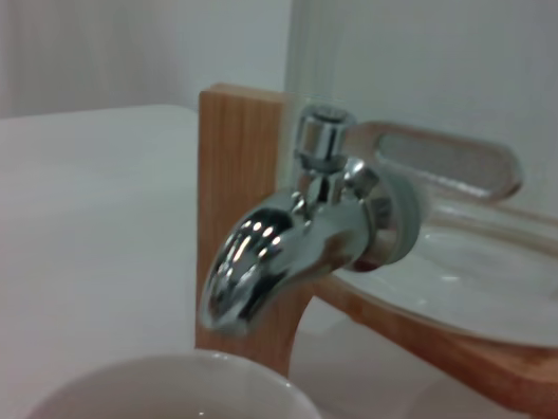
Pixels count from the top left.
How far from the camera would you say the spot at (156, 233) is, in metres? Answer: around 0.449 metres
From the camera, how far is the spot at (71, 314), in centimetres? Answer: around 35.7 centimetres
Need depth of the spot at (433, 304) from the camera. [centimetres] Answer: around 19.1 centimetres
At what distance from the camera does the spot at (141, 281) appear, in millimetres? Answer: around 391 millimetres
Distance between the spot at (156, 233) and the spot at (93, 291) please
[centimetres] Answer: around 8.1 centimetres
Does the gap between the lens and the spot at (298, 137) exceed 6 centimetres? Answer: yes
